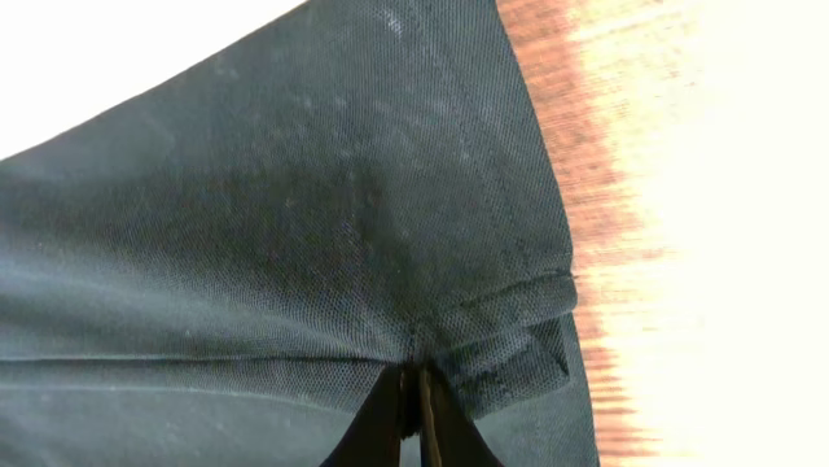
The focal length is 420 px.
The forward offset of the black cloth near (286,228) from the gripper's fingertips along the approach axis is 0.065 meters.
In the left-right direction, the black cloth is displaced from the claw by 0.044 meters left.
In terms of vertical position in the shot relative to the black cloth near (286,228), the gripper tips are further down.
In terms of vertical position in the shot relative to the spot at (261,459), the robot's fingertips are further up.
